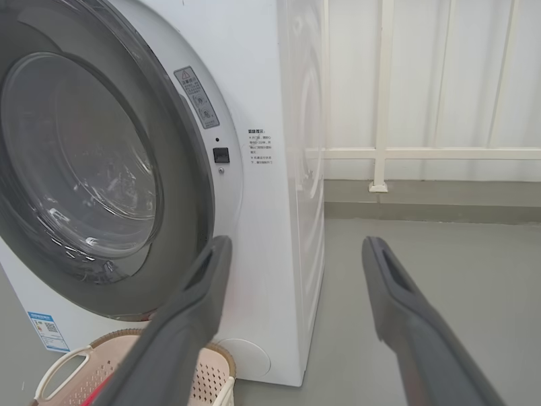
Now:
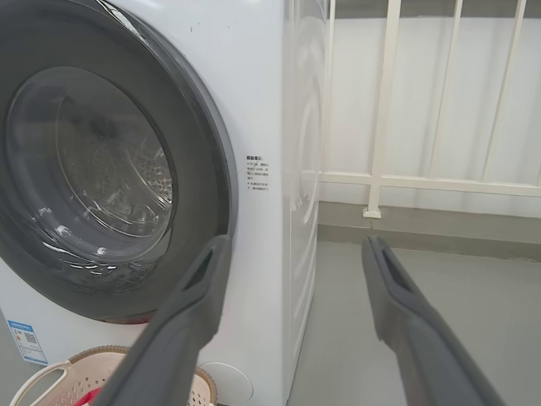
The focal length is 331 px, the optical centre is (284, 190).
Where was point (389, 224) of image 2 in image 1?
[397, 197]
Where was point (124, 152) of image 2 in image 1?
[125, 137]
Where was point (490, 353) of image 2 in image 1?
[503, 317]
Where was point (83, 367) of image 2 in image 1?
[105, 350]
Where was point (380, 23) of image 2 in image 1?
out of view
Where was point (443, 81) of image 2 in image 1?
[444, 46]
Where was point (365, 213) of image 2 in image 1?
[371, 187]
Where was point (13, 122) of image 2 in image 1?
[12, 115]
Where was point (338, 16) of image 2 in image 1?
out of view
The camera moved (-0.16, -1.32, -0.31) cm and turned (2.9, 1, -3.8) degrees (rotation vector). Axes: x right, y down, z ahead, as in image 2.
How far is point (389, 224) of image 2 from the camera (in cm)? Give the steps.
In image 1: (397, 197)
Lens distortion: small
Without the rotation = (397, 197) rotated by (-2.9, -1, 3.8) degrees = (390, 221)
Parallax in y = 221 - 224 = -3 px, too small to triangulate
Depth ~ 130.3 cm
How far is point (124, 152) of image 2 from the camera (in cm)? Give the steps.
In image 1: (125, 137)
Lens distortion: small
Without the rotation = (125, 137) rotated by (-2.9, -1, 3.8) degrees = (122, 143)
Parallax in y = 143 - 152 = -9 px, too small to triangulate
Depth ~ 52.2 cm
